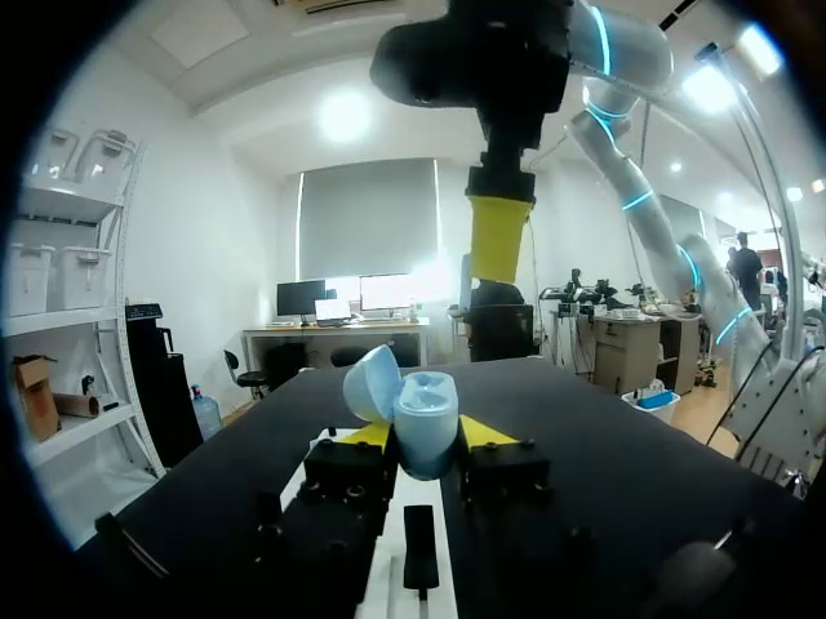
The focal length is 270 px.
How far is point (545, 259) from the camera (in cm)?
274.7
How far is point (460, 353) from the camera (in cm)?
262.9
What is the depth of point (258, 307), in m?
2.384
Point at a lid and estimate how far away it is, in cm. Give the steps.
Pixel: (374, 379)
Edge pixels: (372, 350), (372, 421)
Size in the image = 421 - 350 = 71 px
Actual size: about 3.0 cm
Distance = focal length * actual size / size in the image = 270 * 3.0 / 71 = 11.4 cm
